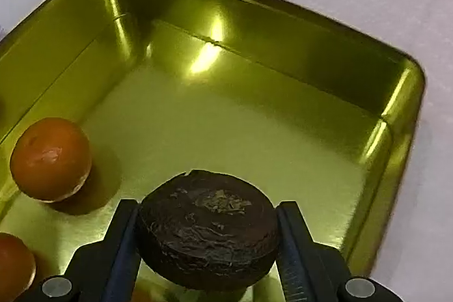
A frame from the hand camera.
### Is the dark brown wrinkled fruit at (208,239) narrow enough relative to a 3 in gripper opening? Format: JSON
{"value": true}

### For moving the dark brown wrinkled fruit at (208,239) to the gold tin tray at (257,51), state the direction in the image: up or down. Format: JSON
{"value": "up"}

### Answer farther or closer: relative to the camera, which way must the dark brown wrinkled fruit at (208,239) move to reach the gold tin tray at (257,51)? Format: JSON
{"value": "farther"}

